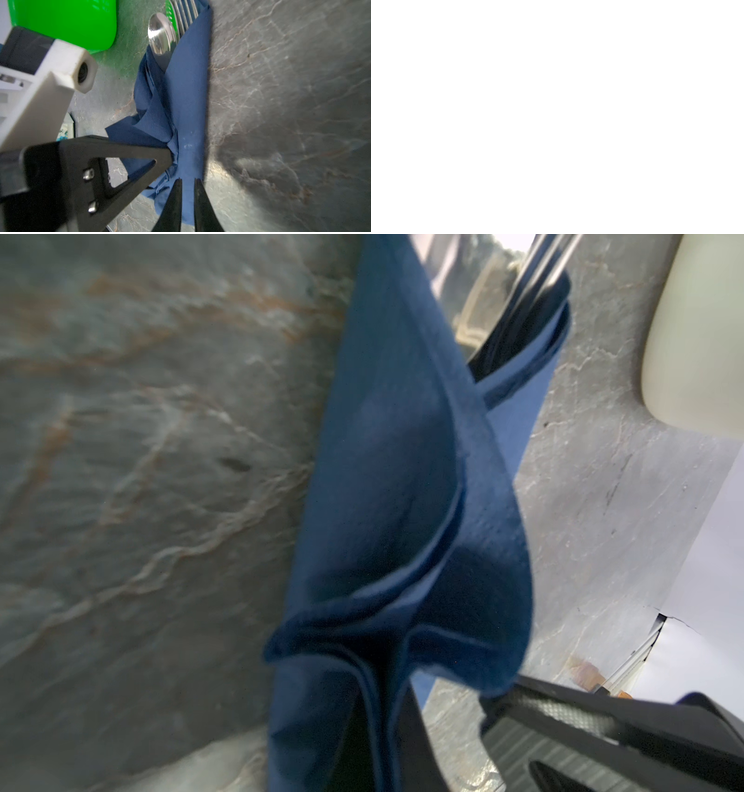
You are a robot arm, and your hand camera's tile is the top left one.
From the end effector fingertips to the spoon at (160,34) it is 127 millimeters.
